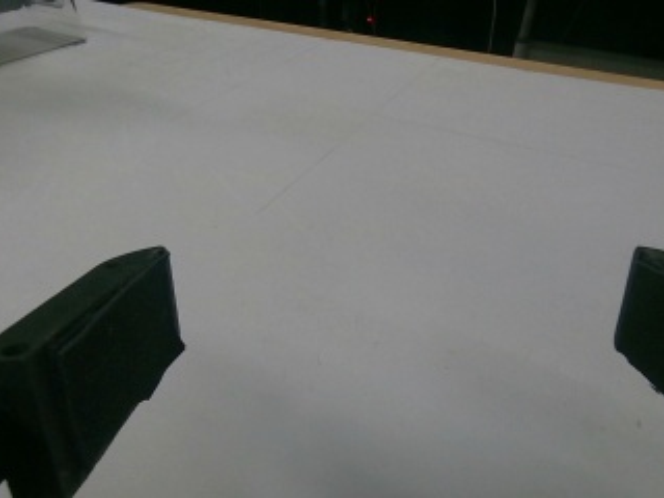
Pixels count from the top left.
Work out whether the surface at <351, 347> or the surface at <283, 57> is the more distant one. The surface at <283, 57>.
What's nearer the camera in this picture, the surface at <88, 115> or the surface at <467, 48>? The surface at <88, 115>.
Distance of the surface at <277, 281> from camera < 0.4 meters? Yep.
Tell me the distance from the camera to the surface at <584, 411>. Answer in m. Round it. 0.14 meters.
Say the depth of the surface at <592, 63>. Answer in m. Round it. 1.35 meters.
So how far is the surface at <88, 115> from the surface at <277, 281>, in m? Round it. 0.22 meters.
